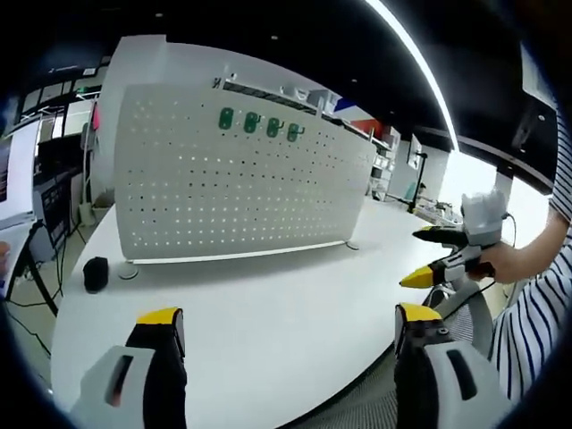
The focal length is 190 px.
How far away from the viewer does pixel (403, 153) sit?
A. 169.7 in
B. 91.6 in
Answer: A
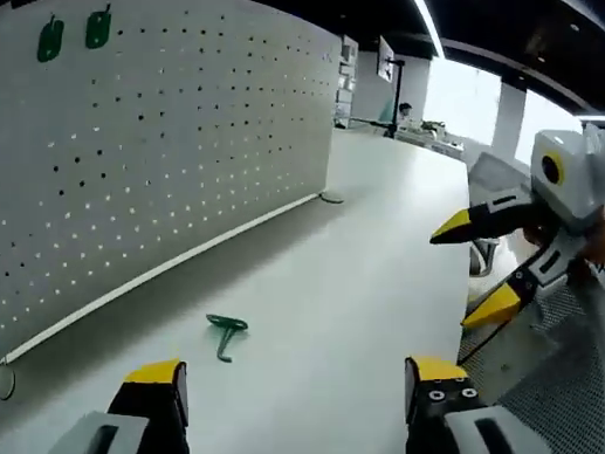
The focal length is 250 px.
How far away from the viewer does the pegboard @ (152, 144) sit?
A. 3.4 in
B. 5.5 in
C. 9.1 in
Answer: C
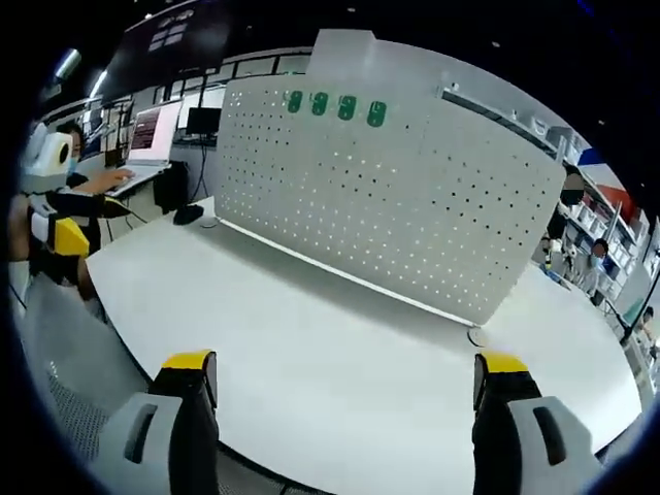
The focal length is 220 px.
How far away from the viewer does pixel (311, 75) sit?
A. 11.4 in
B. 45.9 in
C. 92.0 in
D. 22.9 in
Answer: A
